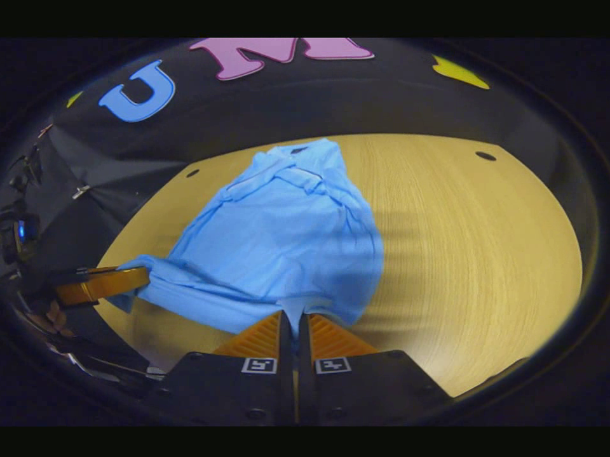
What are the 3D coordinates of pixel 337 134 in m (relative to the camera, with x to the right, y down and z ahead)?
(0.106, -0.332, 0.520)

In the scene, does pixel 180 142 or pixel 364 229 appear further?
pixel 180 142

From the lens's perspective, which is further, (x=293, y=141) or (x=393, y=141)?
(x=293, y=141)

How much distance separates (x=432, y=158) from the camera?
331 millimetres

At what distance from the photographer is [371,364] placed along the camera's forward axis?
0.059 m

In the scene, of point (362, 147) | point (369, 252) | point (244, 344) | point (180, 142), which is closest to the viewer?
point (244, 344)

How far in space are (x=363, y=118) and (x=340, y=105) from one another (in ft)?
0.265

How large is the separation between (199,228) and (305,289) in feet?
0.856

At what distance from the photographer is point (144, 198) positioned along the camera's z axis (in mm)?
642

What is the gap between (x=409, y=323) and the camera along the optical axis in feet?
0.497

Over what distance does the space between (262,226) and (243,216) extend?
5.4 centimetres

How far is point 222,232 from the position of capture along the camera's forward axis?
0.318 m

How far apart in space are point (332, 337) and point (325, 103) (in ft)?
1.855

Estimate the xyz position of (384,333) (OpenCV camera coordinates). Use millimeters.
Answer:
(84, 118, 153)

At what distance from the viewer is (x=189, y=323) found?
0.658 ft

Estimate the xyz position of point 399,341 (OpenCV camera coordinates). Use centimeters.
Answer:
(10.0, 12.5, 14.1)

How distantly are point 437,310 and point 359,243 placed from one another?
0.140 metres

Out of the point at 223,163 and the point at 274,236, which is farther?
the point at 223,163

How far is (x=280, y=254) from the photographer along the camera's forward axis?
25.6 centimetres

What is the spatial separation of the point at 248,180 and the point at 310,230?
21.8 cm

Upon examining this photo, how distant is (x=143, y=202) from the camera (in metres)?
0.629

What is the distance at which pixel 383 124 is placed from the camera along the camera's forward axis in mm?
442

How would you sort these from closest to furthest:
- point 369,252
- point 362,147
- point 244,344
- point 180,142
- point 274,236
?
point 244,344 < point 369,252 < point 274,236 < point 362,147 < point 180,142
